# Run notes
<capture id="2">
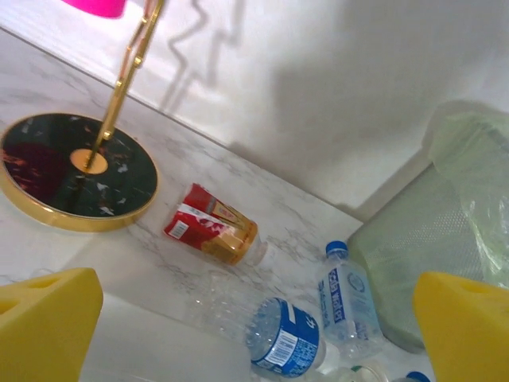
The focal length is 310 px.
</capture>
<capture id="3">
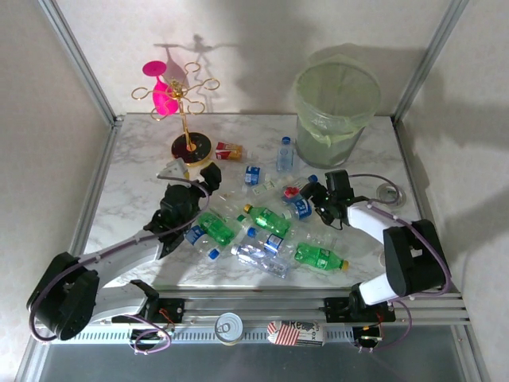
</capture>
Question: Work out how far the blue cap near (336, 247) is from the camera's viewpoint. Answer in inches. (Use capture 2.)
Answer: 18 inches

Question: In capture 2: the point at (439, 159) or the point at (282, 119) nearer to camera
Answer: the point at (439, 159)

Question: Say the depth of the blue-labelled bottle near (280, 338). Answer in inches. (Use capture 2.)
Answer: 11 inches

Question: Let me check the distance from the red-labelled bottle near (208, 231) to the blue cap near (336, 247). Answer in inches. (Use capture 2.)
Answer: 9 inches

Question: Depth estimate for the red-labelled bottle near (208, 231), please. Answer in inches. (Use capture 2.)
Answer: 13 inches

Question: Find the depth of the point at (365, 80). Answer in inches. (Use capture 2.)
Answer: 19 inches

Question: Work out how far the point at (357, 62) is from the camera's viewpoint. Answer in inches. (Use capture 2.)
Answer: 18 inches

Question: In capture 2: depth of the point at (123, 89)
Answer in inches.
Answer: 9 inches

